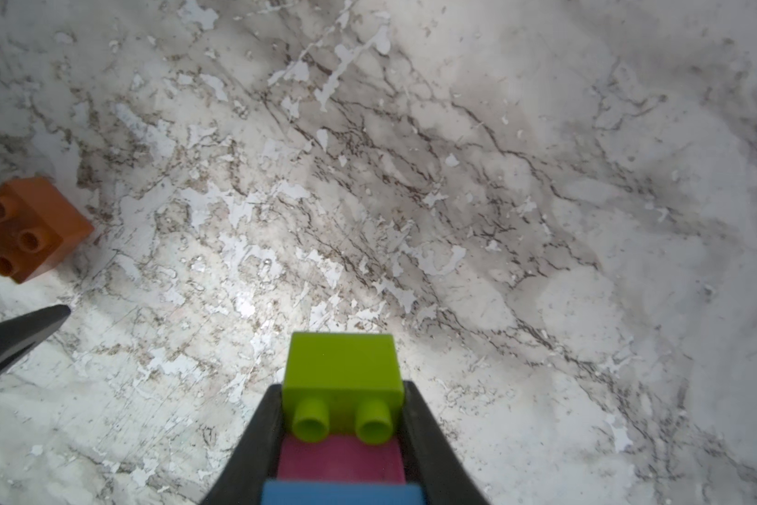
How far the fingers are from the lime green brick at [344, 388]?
0.020 m

